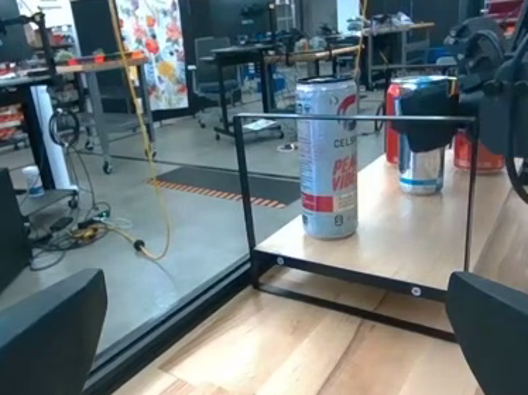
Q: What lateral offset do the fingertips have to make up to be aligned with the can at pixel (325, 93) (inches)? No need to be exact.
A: 3 inches right
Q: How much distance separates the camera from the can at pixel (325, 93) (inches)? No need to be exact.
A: around 16 inches
